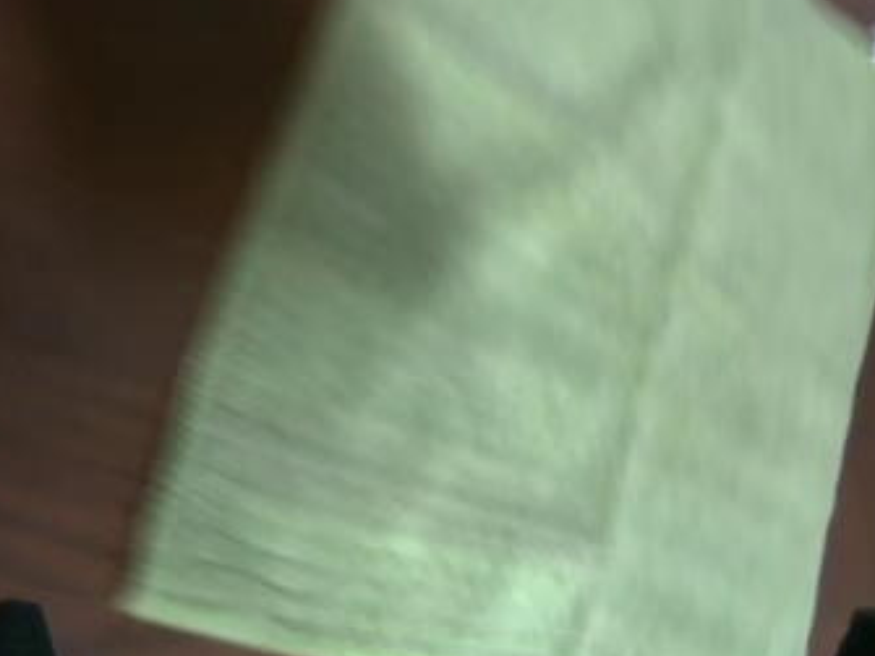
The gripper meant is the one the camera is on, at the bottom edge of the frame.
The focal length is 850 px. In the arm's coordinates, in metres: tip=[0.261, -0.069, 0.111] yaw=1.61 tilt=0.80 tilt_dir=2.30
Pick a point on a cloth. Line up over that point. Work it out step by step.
Cloth: at (494, 492)
Where the gripper would land: (92, 500)
Error right in the picture ≈ 0.118 m
Error up in the picture ≈ -0.008 m
Picture right, in the arm's axes = (cos(yaw), sin(yaw)) = (cos(1.61), sin(1.61)) = (-0.039, 0.999)
Picture up, in the arm's axes = (-sin(yaw), cos(yaw)) = (-0.999, -0.039)
Move = error right × picture right + error up × picture up = 0.118 × (-0.039, 0.999) + (-0.008) × (-0.999, -0.039) = (0.003, 0.118) m
Goal = tip + move = (0.261, -0.069) + (0.003, 0.118) = (0.264, 0.049) m
Length of the move = √(0.003² + 0.118²) = 0.118 m
Lined up already (within 0.02 m)? 0.118 ≥ 0.02, so no
